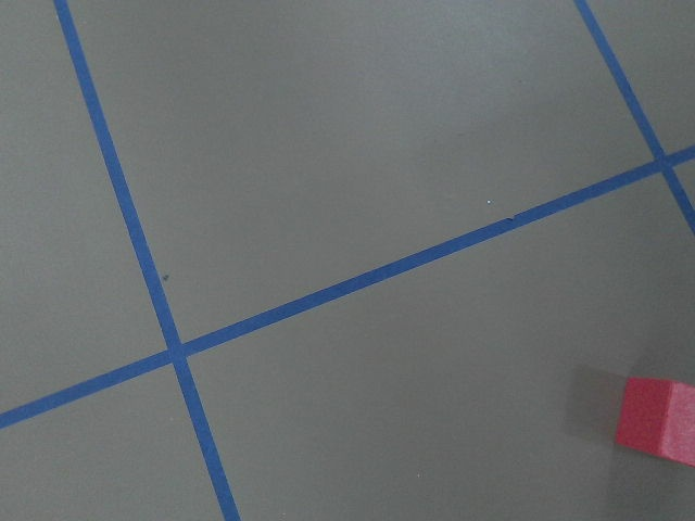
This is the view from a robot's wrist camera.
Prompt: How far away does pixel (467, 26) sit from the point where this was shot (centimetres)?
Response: The camera is 41.7 cm from pixel (467, 26).

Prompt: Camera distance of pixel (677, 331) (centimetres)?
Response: It's 38.1 cm away.

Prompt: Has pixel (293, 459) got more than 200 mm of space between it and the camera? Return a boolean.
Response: True

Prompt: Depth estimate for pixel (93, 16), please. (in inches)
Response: About 16.1 in.

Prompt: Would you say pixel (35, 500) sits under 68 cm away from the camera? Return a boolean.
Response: True

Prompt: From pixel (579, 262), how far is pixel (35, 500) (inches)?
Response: It comes to 17.0 in.

